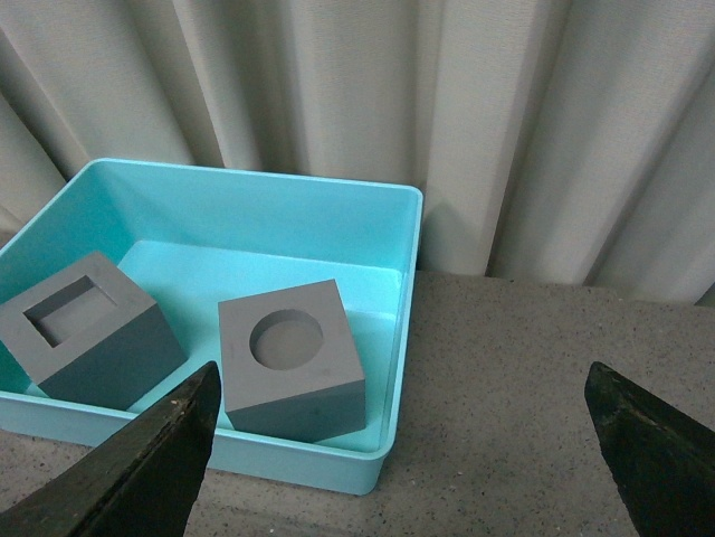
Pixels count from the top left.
Input: I need the approach-axis distance from the fingertips to the blue box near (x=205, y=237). Round it. Write numbers in words.
Output: Fourteen inches
Input: How far is the blue box laterally from where the fingertips are? Round it. Write numbers in words.
Output: Left seven inches
